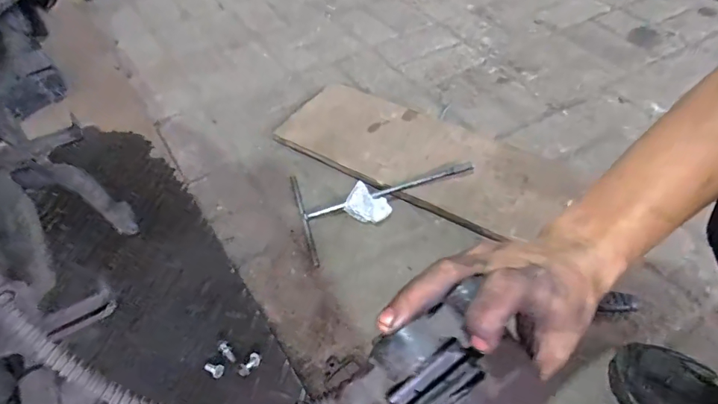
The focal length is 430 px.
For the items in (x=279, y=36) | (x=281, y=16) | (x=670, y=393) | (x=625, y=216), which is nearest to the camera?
(x=625, y=216)

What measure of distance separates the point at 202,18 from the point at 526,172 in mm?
977

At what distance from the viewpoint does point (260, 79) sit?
3.307 feet

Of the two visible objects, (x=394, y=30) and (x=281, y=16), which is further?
(x=281, y=16)

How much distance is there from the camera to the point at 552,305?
0.22 m

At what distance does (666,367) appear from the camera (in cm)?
48.6

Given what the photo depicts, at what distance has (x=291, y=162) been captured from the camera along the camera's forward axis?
2.681 ft

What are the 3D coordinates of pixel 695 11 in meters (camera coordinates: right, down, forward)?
(0.835, -0.473, 1.076)

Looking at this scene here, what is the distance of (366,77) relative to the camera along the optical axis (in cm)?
98.2

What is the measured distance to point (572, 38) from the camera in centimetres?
105.7

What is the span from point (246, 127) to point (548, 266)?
0.74 m

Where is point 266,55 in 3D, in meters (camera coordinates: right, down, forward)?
(-0.225, -0.358, 1.061)

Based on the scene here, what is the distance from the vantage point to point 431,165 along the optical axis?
79.6 centimetres

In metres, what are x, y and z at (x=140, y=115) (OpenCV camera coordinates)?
(-0.465, -0.185, 0.925)

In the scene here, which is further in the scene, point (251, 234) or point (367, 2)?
point (367, 2)

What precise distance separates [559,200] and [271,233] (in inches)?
18.76

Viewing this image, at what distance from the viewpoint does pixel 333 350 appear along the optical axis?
1.880ft

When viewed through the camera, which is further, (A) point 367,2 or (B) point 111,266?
(A) point 367,2

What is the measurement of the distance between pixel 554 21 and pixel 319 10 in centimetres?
61.7

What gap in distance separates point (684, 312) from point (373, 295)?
422mm

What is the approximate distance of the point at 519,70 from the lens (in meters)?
0.98

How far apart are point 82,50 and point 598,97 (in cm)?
113.9

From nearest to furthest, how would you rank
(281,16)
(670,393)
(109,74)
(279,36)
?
(670,393) < (109,74) < (279,36) < (281,16)
